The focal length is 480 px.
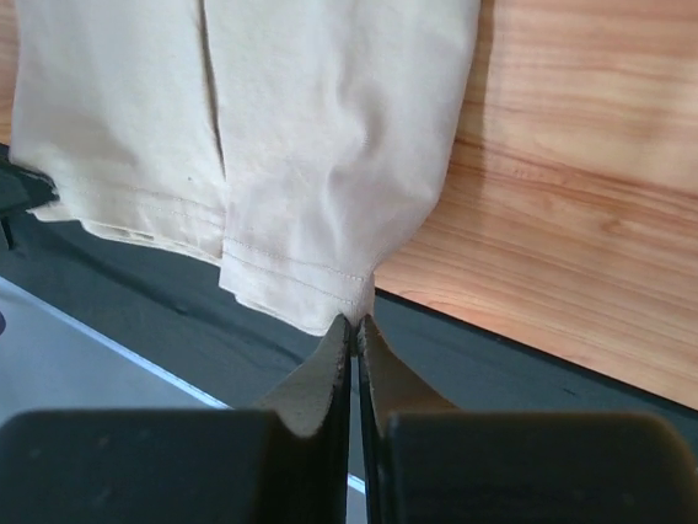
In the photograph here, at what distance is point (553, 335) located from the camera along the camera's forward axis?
0.545ft

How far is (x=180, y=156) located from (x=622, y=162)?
0.18 m

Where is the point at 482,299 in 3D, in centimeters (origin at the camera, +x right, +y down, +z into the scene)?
(4.9, 1.4, 17.5)

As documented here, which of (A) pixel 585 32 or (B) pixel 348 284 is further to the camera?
(B) pixel 348 284

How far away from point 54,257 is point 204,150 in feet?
0.61

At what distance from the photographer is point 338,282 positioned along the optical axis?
0.585 ft

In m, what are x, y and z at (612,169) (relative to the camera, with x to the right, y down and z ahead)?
(0.077, -0.027, 0.136)

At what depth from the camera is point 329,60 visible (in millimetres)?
165

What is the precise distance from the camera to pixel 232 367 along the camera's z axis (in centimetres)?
26.9

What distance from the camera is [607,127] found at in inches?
5.21

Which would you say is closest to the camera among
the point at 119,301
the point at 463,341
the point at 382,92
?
the point at 382,92

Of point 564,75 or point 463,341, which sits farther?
point 463,341

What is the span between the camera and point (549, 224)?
0.497 feet

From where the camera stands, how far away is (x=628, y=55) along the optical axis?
12.3 cm

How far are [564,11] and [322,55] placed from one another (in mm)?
78

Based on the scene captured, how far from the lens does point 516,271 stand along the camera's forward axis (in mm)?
164

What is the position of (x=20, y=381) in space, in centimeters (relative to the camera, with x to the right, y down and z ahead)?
(-32.3, 11.8, 46.8)

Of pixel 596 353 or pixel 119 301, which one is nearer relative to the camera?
pixel 596 353

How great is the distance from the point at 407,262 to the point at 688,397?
105 millimetres

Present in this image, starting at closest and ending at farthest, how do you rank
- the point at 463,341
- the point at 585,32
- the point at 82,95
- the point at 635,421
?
the point at 635,421 < the point at 585,32 < the point at 463,341 < the point at 82,95

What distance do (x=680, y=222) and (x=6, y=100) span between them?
34.8 centimetres

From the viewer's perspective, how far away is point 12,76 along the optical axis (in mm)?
273

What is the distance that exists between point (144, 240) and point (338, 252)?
4.65 inches
